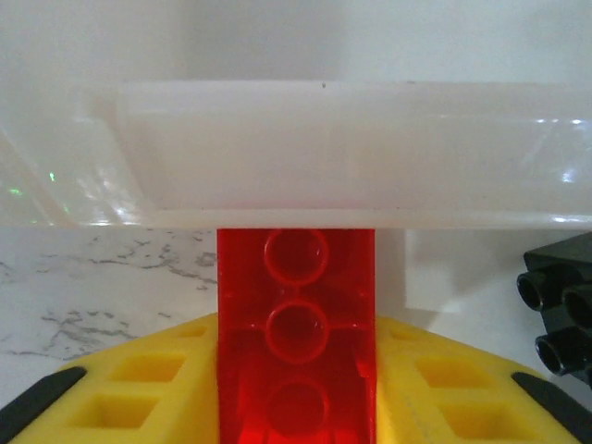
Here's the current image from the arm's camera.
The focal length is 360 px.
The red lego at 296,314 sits 73 millimetres from the camera.
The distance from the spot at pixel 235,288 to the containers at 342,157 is 36 millimetres.
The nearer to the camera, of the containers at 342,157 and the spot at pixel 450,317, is the containers at 342,157.
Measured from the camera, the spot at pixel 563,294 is 75 millimetres away.
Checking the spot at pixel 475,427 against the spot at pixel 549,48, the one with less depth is the spot at pixel 475,427.
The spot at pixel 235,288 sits 73 millimetres from the camera.
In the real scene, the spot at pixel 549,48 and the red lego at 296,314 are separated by 91 millimetres, point to point.
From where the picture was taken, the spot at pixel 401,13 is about 91 millimetres away.
